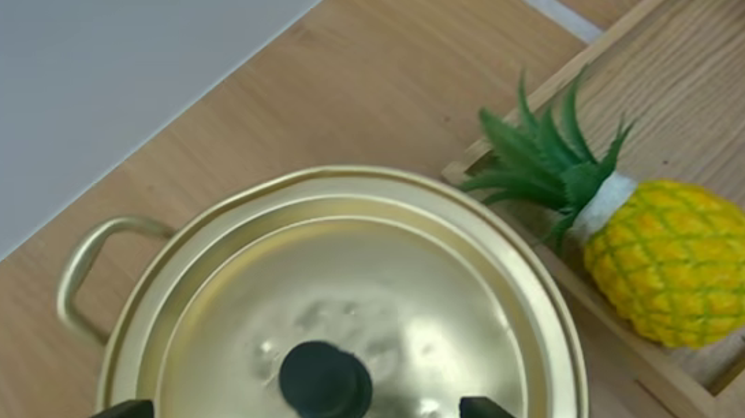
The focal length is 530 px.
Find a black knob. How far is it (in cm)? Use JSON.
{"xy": [324, 381], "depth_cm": 15.9}
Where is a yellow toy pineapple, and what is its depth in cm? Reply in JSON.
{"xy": [686, 268], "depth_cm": 19.1}
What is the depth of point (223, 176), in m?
0.30
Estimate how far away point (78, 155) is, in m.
0.31
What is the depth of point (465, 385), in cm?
18.0
